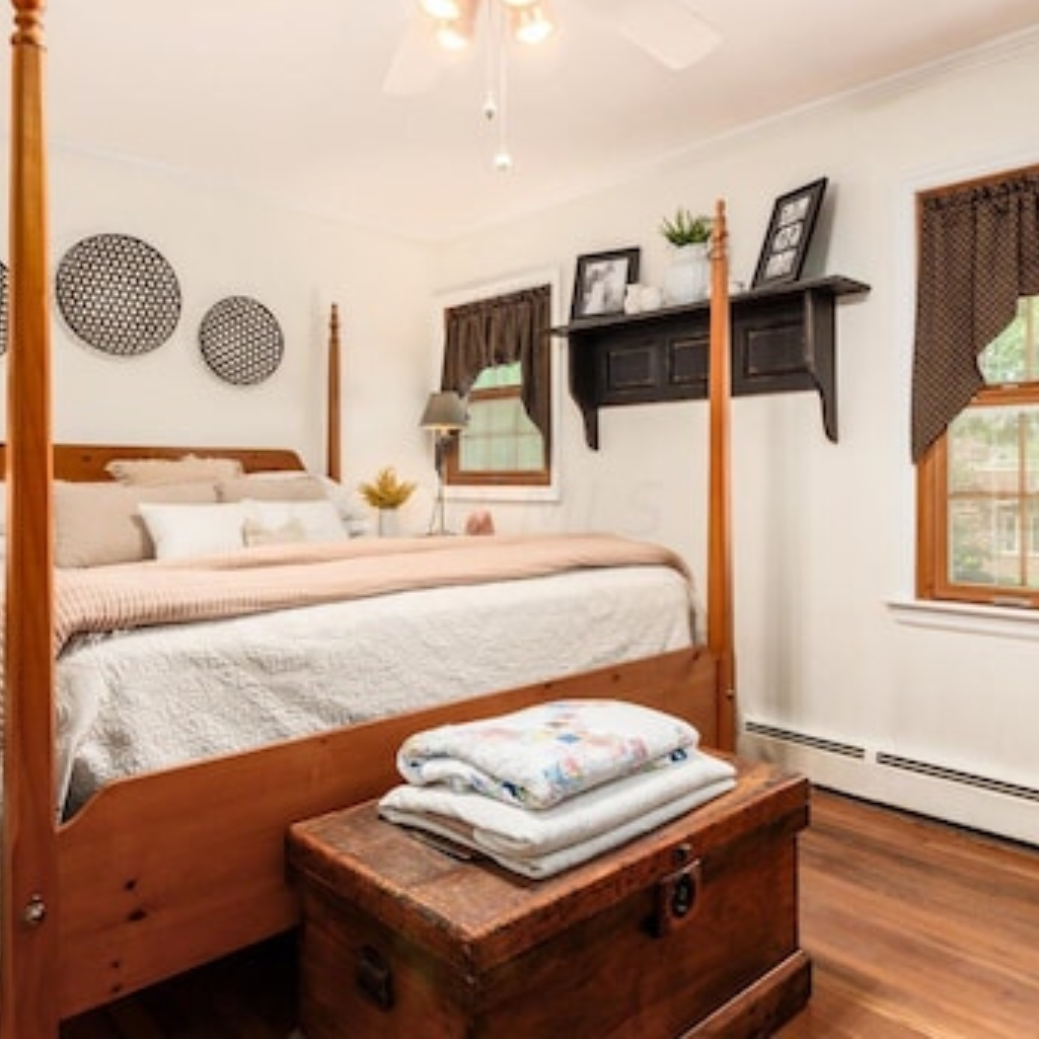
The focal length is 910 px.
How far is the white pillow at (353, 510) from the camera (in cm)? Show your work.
Edges: (329, 477), (362, 536)
True size ≈ 28.3 cm
Size in pixels = √((362 − 329)² + (536 − 477)²) = 68 px
Distance = focal length × true size / size in pixels = 910 × 28.3 / 68 = 378.7 cm
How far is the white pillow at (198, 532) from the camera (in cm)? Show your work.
Edges: (141, 522), (245, 522)
True size ≈ 33.8 cm
Size in pixels = 245 − 141 = 104 px
Distance = focal length × true size / size in pixels = 910 × 33.8 / 104 = 295.7 cm
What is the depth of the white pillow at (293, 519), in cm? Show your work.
Edges: (243, 524), (345, 521)
True size ≈ 36.3 cm
Size in pixels = √((345 − 243)² + (524 − 521)²) = 102 px
Distance = focal length × true size / size in pixels = 910 × 36.3 / 102 = 323.9 cm
